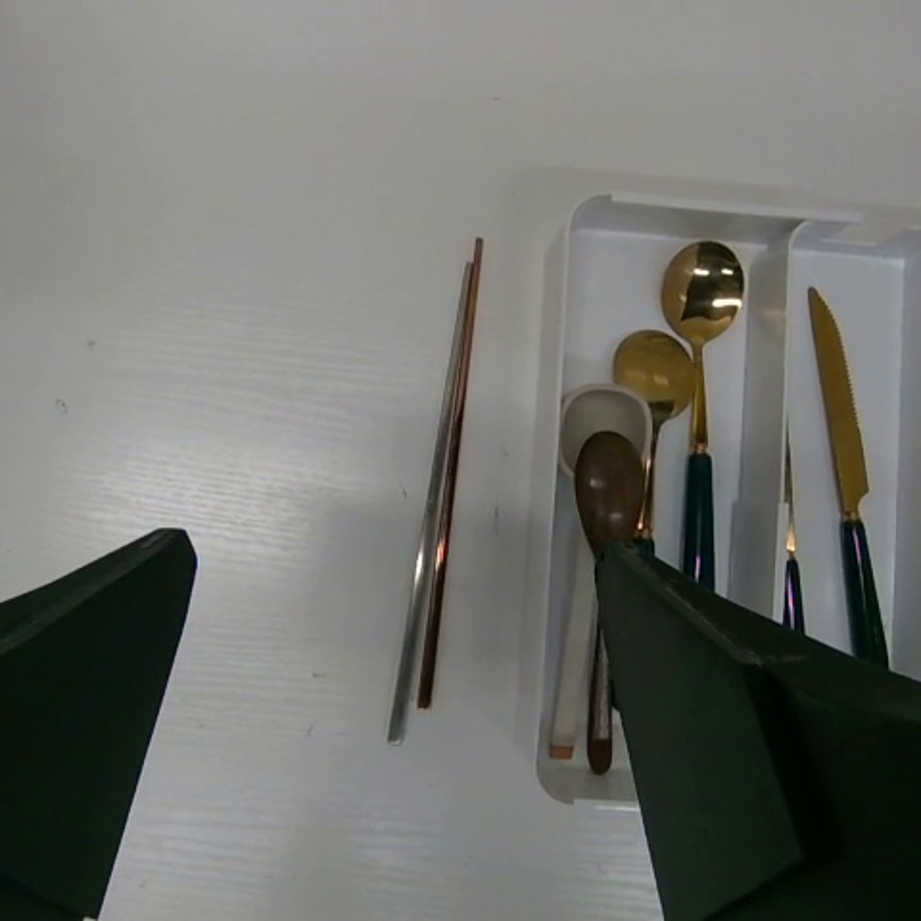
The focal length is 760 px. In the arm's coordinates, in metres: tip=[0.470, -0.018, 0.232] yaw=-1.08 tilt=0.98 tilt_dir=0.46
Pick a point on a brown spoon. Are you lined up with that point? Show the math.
Brown spoon: pixel (609, 480)
Where the gripper would land if lowered straight down: (384, 543)
Gap right in the image ~ 0.099 m
Gap up in the image ~ 0.029 m
Image right, in the arm's axes = (cos(yaw), sin(yaw)) = (cos(-1.08), sin(-1.08)) = (0.471, -0.882)
Image up, in the arm's axes = (-sin(yaw), cos(yaw)) = (0.882, 0.471)
Move = gap right * image right + gap up * image up = 0.099 * (0.471, -0.882) + 0.029 * (0.882, 0.471) = (0.072, -0.074) m
Goal = tip + move = (0.470, -0.018) + (0.072, -0.074) = (0.542, -0.092) m
Length of the move = sqrt(0.072**2 + (-0.074)**2) = 0.103 m
Lined up (within 0.02 m)? 0.103 >= 0.02, so no
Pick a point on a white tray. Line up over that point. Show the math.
White tray: pixel (887, 269)
Where the gripper would land if lowered straight down: (384, 543)
Gap right in the image ~ 0.251 m
Gap up in the image ~ 0.139 m
Image right, in the arm's axes = (cos(yaw), sin(yaw)) = (cos(-1.08), sin(-1.08)) = (0.471, -0.882)
Image up, in the arm's axes = (-sin(yaw), cos(yaw)) = (0.882, 0.471)
Move = gap right * image right + gap up * image up = 0.251 * (0.471, -0.882) + 0.139 * (0.882, 0.471) = (0.241, -0.156) m
Goal = tip + move = (0.470, -0.018) + (0.241, -0.156) = (0.711, -0.174) m
Length of the move = sqrt(0.241**2 + (-0.156)**2) = 0.287 m
Already lined up (within 0.02 m)? 0.287 >= 0.02, so no
